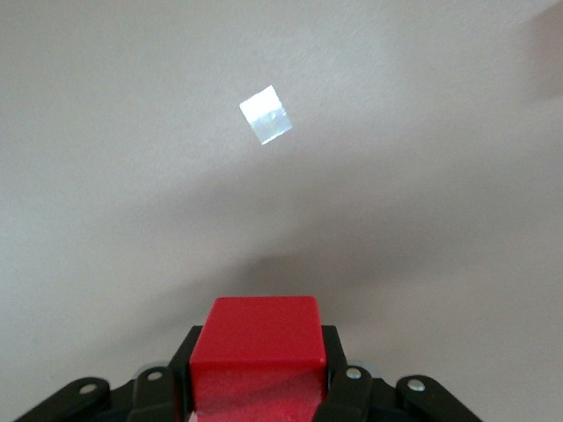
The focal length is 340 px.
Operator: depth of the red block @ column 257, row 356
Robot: Close to 12.4 cm.
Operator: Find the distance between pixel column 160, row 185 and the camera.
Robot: It's roughly 21.9 cm from the lens.
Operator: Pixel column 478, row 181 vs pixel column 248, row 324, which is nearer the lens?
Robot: Pixel column 248, row 324 is in front.
